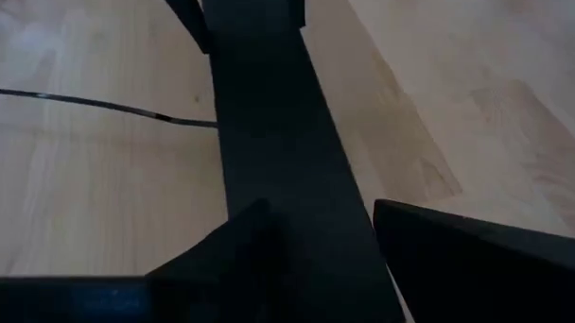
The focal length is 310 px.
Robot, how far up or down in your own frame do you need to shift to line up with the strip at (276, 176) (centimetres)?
up 1.1cm
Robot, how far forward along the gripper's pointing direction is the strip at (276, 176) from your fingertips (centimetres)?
0.8cm
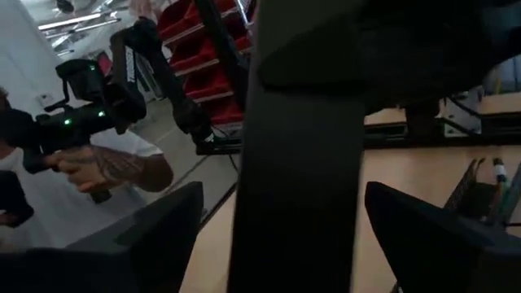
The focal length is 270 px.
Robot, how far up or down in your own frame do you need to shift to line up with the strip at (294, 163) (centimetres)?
up 1.4cm
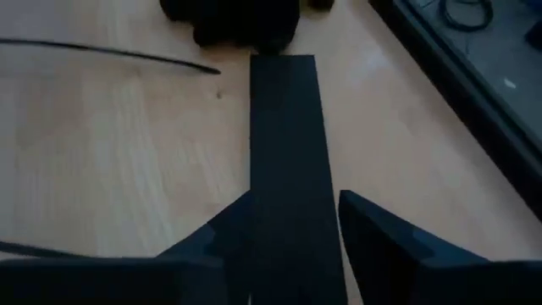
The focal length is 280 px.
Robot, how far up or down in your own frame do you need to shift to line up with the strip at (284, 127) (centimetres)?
up 0.5cm
